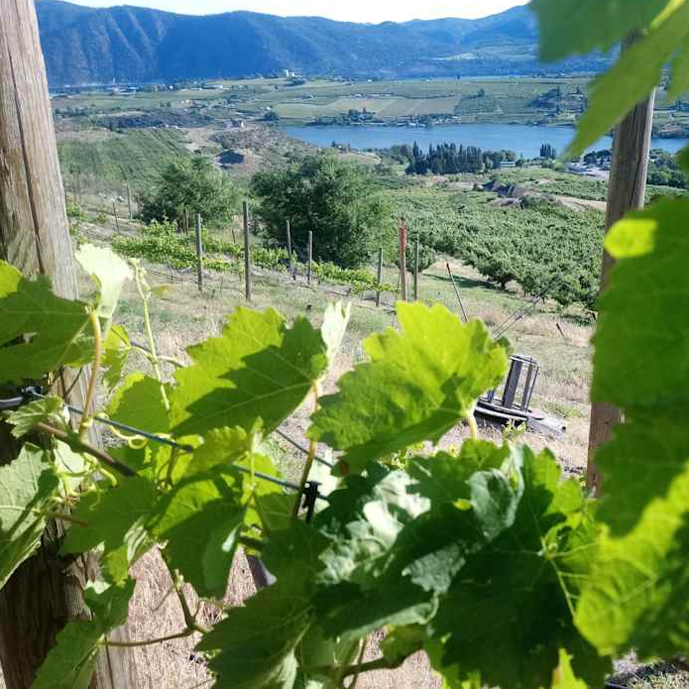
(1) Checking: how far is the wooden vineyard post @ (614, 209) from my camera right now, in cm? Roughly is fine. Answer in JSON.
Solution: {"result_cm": 340}
